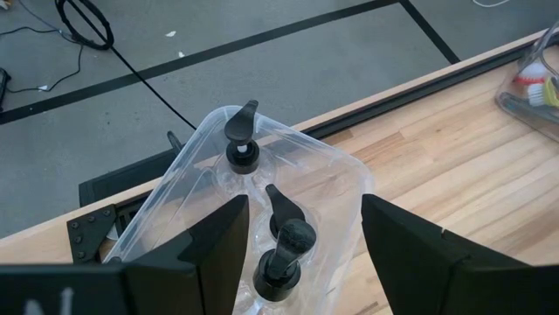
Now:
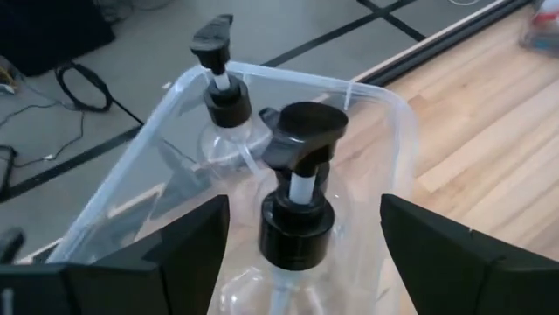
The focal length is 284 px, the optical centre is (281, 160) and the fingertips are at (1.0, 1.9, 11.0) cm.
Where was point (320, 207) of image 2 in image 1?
[291, 274]
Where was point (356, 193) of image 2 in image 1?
[329, 211]
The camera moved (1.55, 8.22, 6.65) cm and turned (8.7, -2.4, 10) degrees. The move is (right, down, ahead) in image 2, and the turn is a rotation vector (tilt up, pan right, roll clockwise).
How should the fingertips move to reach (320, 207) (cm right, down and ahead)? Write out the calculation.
In image 1: (291, 274)
Lens distortion: small
With the camera's turn undone = (291, 274) rotated by (-8.7, 2.4, -10) degrees = (329, 323)
Shift in y = 323 - 207 = 116 px
Pixels from centre = 323 - 160 = 163 px
Depth = (focal length * move down - pixels from centre * move ahead) / shift = (284 * 8.22 - 163 * 6.65) / 116 = (2334.48 - 1083.95) / 116 = 1250.53 / 116 = 10.8 cm
Right of the camera = (x - centre x) * depth / focal length = (320 - 281) * 10.8 / 284 = 1.5 cm
Down from the camera = (y - centre y) * depth / focal length = (207 - 160) * 10.8 / 284 = 1.8 cm
Offset = (right, down, depth) - fingertips = (1.5, 1.8, 10.8) - (1.0, 1.9, 11.0) = (0.5, -0.1, -0.2) cm
Is that point where the fingertips would close? yes
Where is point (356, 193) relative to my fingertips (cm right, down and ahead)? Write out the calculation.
In image 1: (329, 211)
Lens distortion: small
With the camera's turn undone = (329, 211) rotated by (-8.7, 2.4, -10) degrees = (356, 247)
Shift in y = 247 - 193 = 54 px
Pixels from centre = 247 - 160 = 87 px
Depth = (focal length * move down - pixels from centre * move ahead) / shift = (284 * 8.22 - 87 * 6.65) / 54 = (2334.48 - 578.55) / 54 = 1755.93 / 54 = 32.5 cm
Right of the camera = (x - centre x) * depth / focal length = (356 - 281) * 32.5 / 284 = 8.6 cm
Down from the camera = (y - centre y) * depth / focal length = (193 - 160) * 32.5 / 284 = 3.8 cm
Offset = (right, down, depth) - fingertips = (8.6, 3.8, 32.5) - (1.0, 1.9, 11.0) = (7.6, 1.9, 21.5) cm
Is that point where the fingertips would close? no
